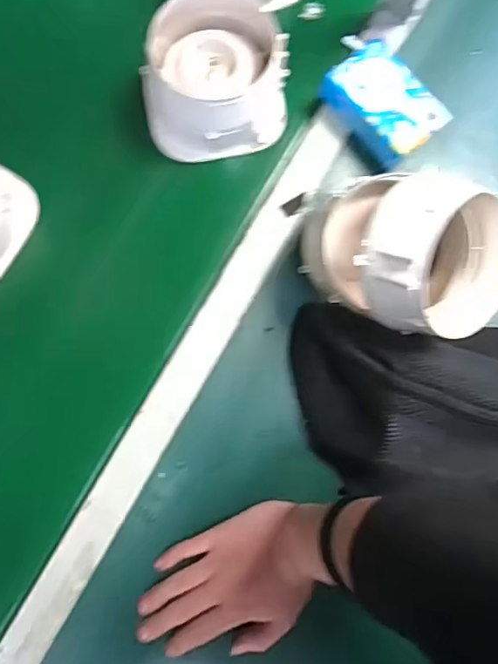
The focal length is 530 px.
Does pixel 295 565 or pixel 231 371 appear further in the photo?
pixel 231 371

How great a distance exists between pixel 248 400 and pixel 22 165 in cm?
32.3

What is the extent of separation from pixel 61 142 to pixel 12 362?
229 mm

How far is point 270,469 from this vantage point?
508mm

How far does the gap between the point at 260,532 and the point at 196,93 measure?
15.87 inches

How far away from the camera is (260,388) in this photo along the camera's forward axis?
0.51m

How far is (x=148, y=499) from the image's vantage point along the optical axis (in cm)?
50.3

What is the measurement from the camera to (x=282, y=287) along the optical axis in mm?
518

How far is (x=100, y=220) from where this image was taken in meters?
0.55

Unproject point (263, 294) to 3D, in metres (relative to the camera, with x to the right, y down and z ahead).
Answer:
(0.014, -0.038, 0.517)

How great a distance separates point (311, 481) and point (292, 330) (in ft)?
0.44

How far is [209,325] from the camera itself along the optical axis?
1.684ft

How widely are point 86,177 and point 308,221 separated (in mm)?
234

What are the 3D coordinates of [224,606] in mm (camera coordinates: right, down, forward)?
(-22, 224, 471)

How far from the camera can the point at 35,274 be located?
0.53m

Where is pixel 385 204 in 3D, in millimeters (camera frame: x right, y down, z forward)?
(100, -95, 387)

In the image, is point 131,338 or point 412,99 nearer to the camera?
point 412,99

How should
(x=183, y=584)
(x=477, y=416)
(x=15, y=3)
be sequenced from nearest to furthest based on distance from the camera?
(x=477, y=416) < (x=183, y=584) < (x=15, y=3)

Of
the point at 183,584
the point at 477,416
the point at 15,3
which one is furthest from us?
the point at 15,3

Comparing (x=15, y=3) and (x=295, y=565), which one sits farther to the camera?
(x=15, y=3)

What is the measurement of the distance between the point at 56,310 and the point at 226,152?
0.24m

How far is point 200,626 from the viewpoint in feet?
1.58

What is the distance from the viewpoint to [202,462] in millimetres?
511
